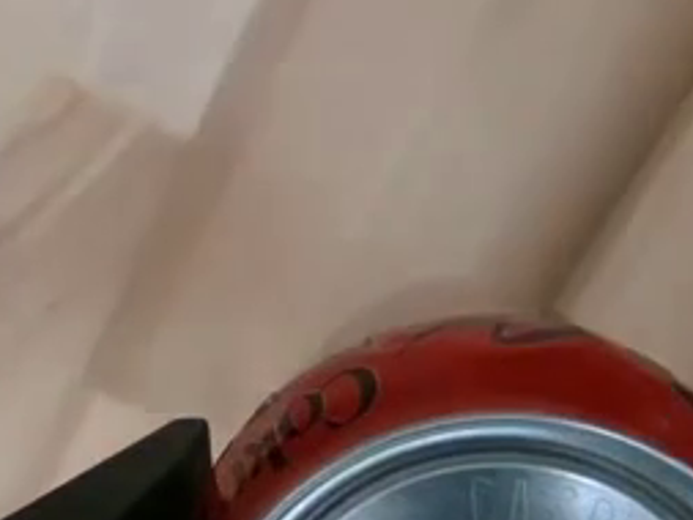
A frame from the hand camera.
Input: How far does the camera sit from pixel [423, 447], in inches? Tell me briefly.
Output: The distance between the lens and pixel [423, 447] is 3 inches.
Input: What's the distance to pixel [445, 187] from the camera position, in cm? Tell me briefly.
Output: From the viewpoint of this photo, pixel [445, 187] is 27 centimeters away.
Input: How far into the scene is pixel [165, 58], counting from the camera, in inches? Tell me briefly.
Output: In camera coordinates, pixel [165, 58] has a depth of 10 inches.
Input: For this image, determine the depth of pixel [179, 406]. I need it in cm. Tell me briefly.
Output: Pixel [179, 406] sits 27 centimeters from the camera.
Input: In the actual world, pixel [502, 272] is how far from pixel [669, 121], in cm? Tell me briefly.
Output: The actual distance between pixel [502, 272] and pixel [669, 121] is close to 7 centimeters.
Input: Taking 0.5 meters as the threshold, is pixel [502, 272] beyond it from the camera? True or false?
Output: False
